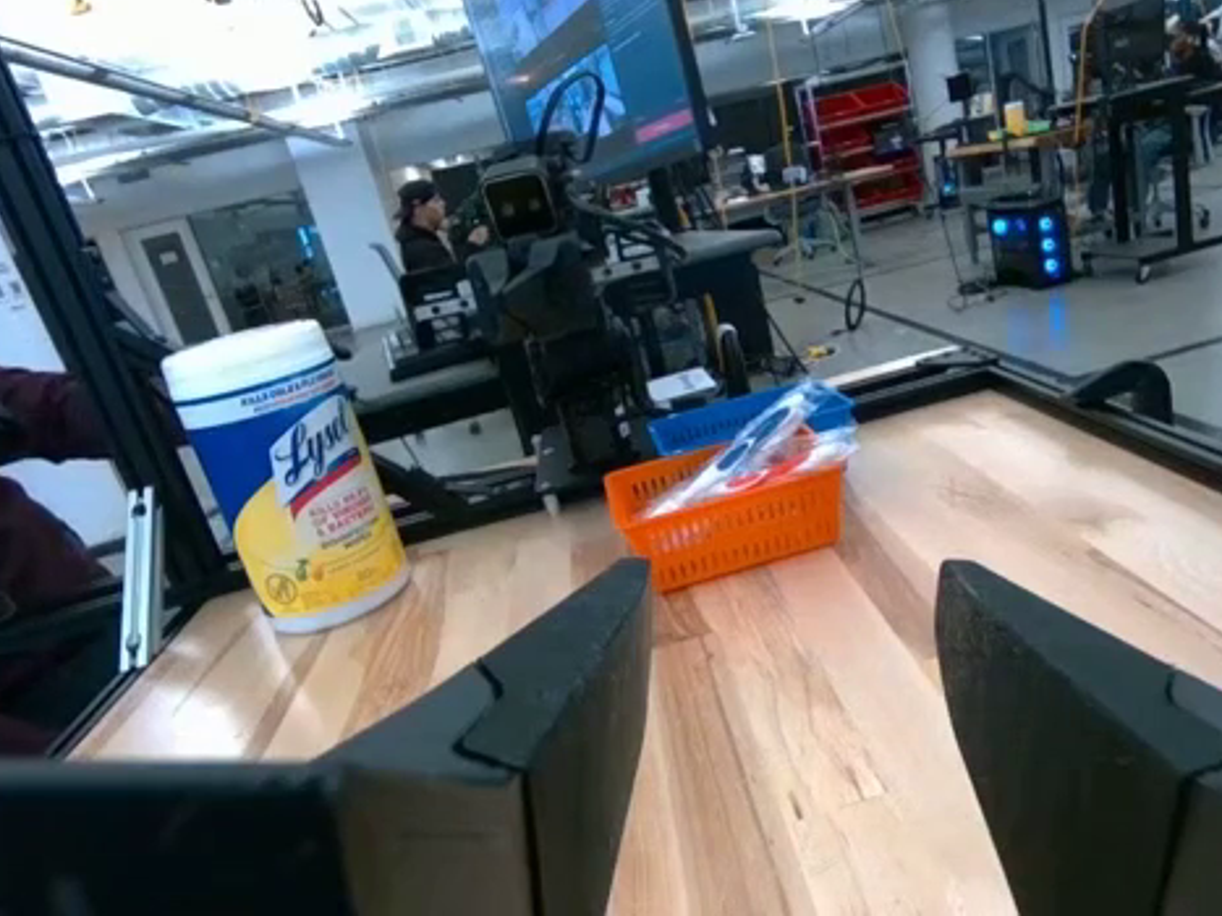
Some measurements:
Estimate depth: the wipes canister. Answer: 557 mm
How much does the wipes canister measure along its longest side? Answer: 211 mm
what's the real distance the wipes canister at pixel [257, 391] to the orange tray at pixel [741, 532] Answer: 331 mm
